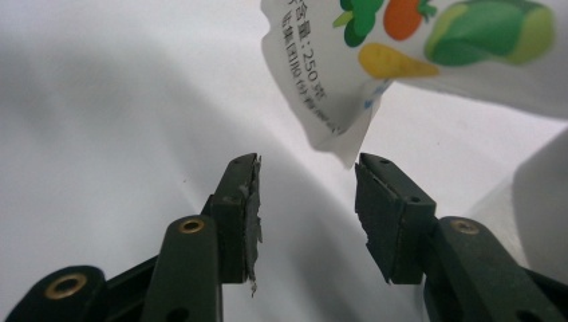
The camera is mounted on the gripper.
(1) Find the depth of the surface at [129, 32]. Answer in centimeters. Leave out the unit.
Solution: 24.9
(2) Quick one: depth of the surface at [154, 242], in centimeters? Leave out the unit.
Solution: 13.9
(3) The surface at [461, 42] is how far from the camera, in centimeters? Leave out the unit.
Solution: 6.0
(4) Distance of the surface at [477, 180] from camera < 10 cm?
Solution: No.
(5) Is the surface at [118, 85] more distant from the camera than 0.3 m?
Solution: No.
